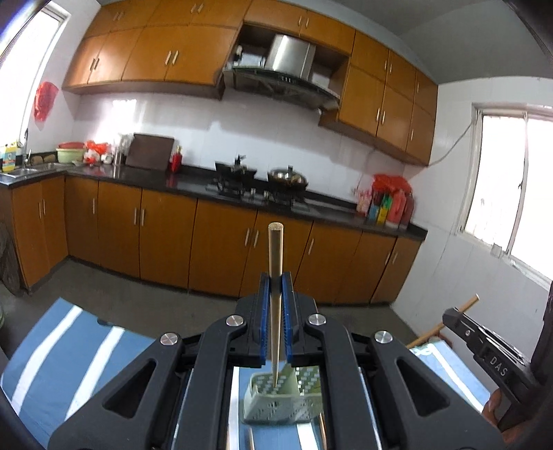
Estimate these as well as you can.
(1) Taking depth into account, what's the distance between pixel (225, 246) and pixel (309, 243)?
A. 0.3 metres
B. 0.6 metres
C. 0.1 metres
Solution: B.
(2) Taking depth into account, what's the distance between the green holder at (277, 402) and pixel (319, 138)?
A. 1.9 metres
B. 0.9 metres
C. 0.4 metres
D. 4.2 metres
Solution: A.
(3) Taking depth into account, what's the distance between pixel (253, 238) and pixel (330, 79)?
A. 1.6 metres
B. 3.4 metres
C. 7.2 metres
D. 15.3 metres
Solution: A.
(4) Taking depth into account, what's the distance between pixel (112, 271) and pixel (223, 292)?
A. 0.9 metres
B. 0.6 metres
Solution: A.
